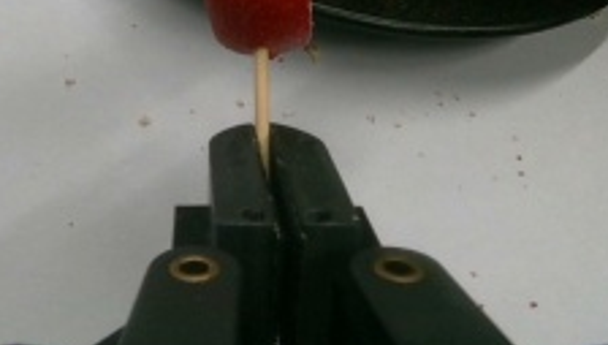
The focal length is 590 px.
Input: How far does point (x=359, y=199) lie from the point of view of this shot? I need it in centimetres.
Output: approx. 15.5cm
Input: Let me know the depth of point (x=397, y=88). I need it in centimetres.
Output: approx. 17.9cm
Input: need distance point (x=17, y=229) to point (x=400, y=47)
I need it in centimetres.
Output: approx. 12.4cm
Input: Say which is nearer to the lens: point (x=400, y=47) or point (x=90, y=153).
Output: point (x=90, y=153)
Input: Depth check: which is nearer the camera, point (x=17, y=229) or point (x=240, y=286)?
Output: point (x=240, y=286)
